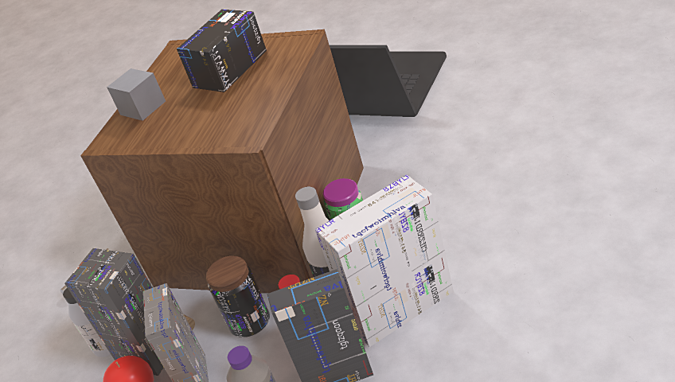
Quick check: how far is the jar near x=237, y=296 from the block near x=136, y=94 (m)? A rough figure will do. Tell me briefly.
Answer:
Between the jar near x=237, y=296 and the block near x=136, y=94, the distance is 0.3 m.
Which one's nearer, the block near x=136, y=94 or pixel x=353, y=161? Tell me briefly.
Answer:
Of the block near x=136, y=94 and pixel x=353, y=161, the shallower in depth is the block near x=136, y=94.
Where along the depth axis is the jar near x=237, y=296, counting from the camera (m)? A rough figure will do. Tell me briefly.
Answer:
The jar near x=237, y=296 lies at roughly 1.2 m from the camera.
